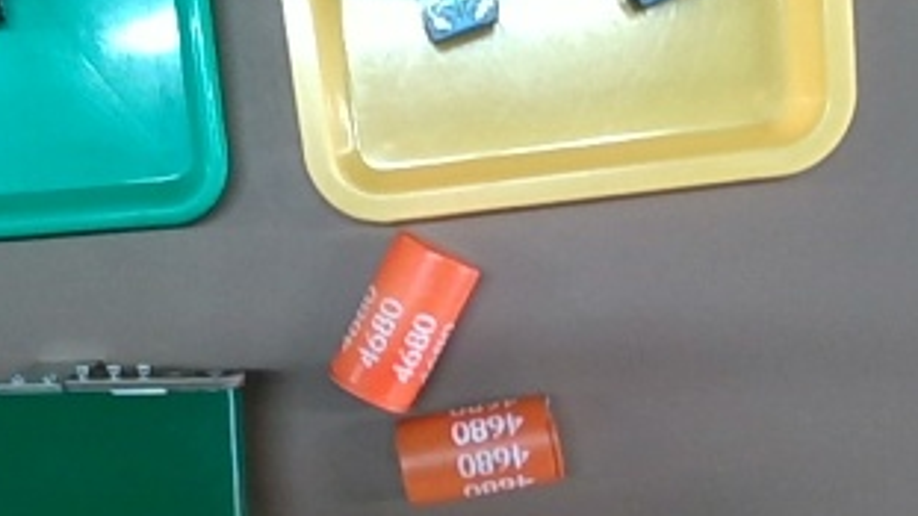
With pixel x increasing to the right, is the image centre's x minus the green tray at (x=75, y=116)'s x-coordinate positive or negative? positive
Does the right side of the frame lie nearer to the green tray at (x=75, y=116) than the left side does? no
